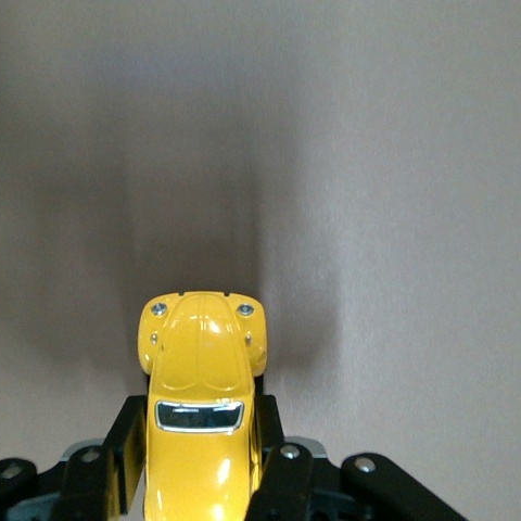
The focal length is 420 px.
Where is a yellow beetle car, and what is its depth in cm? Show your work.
Position in the image: (201, 339)
Endpoints: (148, 406), (253, 406)
Size in the image = 253 - 148 = 105 px
Real size ≈ 3.3 cm
Depth = focal length * real size / size in the image = 420 * 3.3 / 105 = 13.2 cm
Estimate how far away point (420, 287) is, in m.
0.157
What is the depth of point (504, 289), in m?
0.157
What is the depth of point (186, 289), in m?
0.162
